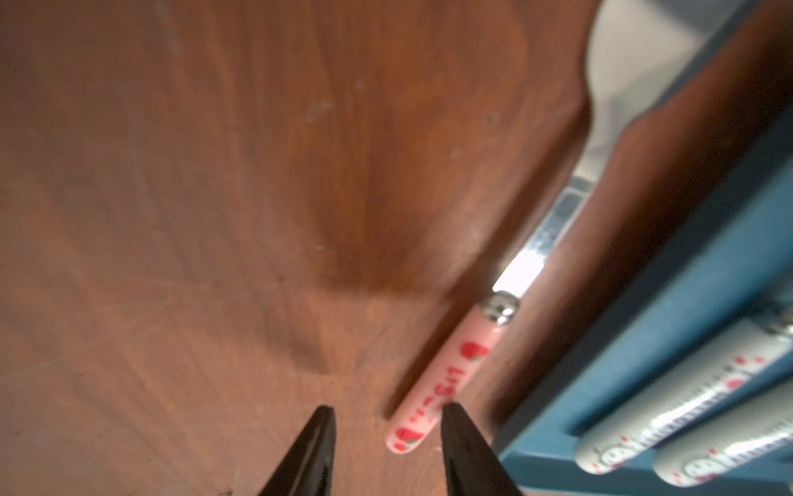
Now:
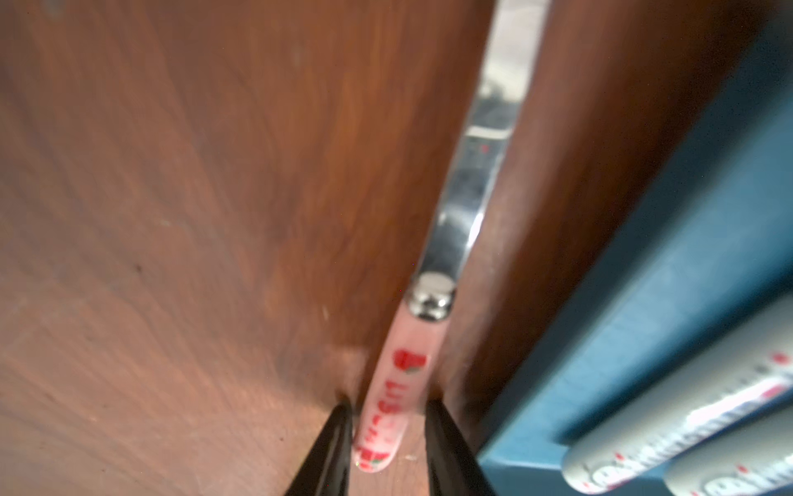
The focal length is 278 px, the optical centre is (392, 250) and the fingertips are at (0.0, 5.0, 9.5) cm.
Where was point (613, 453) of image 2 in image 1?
[619, 436]
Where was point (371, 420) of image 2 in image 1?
[422, 402]
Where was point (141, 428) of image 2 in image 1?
[209, 416]
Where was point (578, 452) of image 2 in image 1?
[588, 439]
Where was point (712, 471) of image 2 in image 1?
[690, 455]
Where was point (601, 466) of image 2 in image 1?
[609, 448]
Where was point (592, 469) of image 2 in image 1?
[601, 451]
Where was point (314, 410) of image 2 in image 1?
[373, 402]
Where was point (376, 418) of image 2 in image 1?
[428, 399]
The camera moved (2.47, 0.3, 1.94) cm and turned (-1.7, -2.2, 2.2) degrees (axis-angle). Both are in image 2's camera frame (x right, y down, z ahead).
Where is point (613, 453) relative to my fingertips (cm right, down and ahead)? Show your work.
Same point in image 1: (619, 436)
Lens distortion: small
With the camera's turn undone = (619, 436) rotated by (1.7, 2.2, -2.2) degrees = (640, 421)
Disparity in y = 421 - 453 = -32 px
Pixels from centre = 421 - 250 = 171 px
Depth = (focal length · move down - pixels from centre · move ahead) / disparity = (278 · 0.3 - 171 · 1.94) / (-32) = (83.4 - 331.74) / (-32) = -248.34 / (-32) = 7.8 cm
Right of the camera ≈ 6.2 cm
Down from the camera ≈ 5.3 cm
Offset = (right, down, depth) - fingertips = (6.2, 5.3, 7.8) - (0.0, 5.0, 9.5) = (6.2, 0.3, -1.7) cm
Between the fingers? no
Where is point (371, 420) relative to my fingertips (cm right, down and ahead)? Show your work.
Same point in image 1: (422, 402)
Lens distortion: small
With the camera's turn undone = (422, 402) rotated by (1.7, 2.2, -2.2) degrees = (438, 391)
Disparity in x = 438 - 371 = 67 px
Pixels from centre = 438 - 392 = 46 px
Depth = (focal length · move right - pixels from centre · move ahead) / disparity = (278 · 2.47 - 46 · 1.94) / 67 = (686.66 - 89.24) / 67 = 597.42 / 67 = 8.9 cm
Right of the camera ≈ -0.7 cm
Down from the camera ≈ 5.1 cm
Offset = (right, down, depth) - fingertips = (-0.7, 5.1, 8.9) - (0.0, 5.0, 9.5) = (-0.7, 0.1, -0.6) cm
Between the fingers? yes
